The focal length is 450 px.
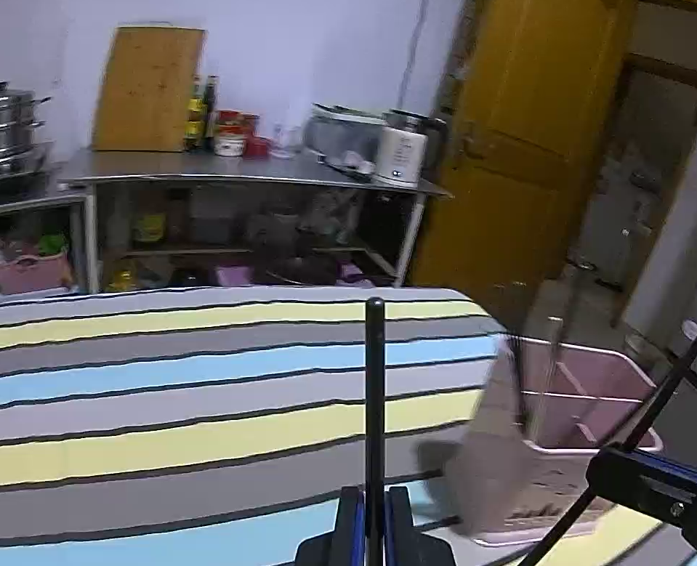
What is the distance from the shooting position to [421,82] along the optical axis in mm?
1724

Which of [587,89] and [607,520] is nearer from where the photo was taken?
[607,520]

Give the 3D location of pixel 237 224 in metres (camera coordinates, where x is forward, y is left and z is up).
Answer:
(1.555, 0.392, 0.216)

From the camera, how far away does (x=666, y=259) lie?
242.8 cm

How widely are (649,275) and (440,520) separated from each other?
9.813ft

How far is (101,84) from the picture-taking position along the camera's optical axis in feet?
4.060

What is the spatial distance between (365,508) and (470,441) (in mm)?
265

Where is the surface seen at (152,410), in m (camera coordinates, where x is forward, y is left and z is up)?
(0.367, 0.180, -0.108)

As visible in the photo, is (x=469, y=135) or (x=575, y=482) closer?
(x=575, y=482)

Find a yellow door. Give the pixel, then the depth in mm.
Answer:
(536,116), 1586 mm

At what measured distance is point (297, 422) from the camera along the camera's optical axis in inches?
15.38

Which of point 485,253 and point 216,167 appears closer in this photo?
point 216,167

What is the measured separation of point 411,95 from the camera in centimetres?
173.7

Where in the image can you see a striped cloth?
(129,429)

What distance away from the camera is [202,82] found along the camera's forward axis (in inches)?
54.38

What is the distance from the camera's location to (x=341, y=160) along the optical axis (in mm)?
1520

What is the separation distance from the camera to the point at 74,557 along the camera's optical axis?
0.220 metres

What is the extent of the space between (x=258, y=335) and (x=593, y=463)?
42.2 centimetres

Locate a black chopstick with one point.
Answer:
[376,385]

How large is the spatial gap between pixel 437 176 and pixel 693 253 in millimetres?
1980
